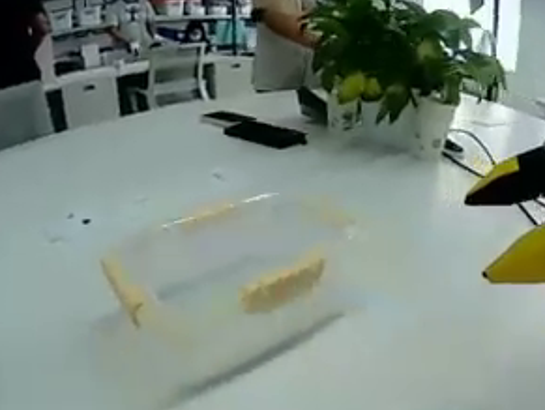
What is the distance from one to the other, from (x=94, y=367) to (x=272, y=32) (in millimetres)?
1522

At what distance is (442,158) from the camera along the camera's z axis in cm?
72.1

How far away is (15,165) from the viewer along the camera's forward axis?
0.695m

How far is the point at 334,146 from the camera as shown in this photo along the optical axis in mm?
736

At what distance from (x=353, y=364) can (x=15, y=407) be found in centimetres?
24.7

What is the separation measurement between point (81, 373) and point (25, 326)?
0.088 metres

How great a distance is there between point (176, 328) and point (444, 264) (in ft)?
0.955

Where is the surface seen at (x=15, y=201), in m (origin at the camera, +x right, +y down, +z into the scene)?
(-0.400, -0.021, 0.528)

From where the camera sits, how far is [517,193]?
9.00 inches

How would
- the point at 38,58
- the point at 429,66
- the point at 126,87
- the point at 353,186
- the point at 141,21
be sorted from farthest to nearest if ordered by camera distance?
the point at 141,21, the point at 126,87, the point at 38,58, the point at 429,66, the point at 353,186

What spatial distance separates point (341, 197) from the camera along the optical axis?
1.710 feet

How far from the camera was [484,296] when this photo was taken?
1.102ft

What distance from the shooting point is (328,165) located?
634mm

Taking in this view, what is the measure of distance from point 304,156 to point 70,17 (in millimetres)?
5206

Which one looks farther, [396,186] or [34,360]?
[396,186]

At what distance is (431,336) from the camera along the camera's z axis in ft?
0.945

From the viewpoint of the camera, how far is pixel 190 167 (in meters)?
0.618

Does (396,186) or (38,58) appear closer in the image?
(396,186)

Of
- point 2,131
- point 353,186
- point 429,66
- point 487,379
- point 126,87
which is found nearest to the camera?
point 487,379

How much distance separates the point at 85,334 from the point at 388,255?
0.299 metres

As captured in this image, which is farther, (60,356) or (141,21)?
(141,21)

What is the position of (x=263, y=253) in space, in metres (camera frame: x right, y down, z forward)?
(-0.009, 0.046, 0.370)

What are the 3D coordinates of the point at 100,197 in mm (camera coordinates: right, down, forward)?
(-242, -17, 523)
